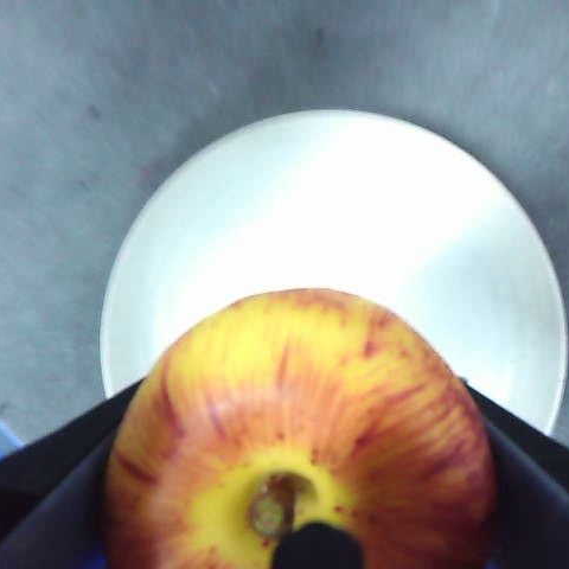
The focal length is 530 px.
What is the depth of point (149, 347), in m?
0.26
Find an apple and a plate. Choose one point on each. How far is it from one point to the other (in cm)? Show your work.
Apple: pixel (299, 409), depth ≈ 8.2 cm
Plate: pixel (355, 202), depth ≈ 25.6 cm
Difference across the image ≈ 6.3 cm
Depth difference = 25.6 − 8.2 = 17.4 cm
Total distance = √(difference across the image² + depth difference²) = √(6.3² + 17.4²) = 18.5 cm
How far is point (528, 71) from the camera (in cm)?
25.6
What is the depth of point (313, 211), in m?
0.26
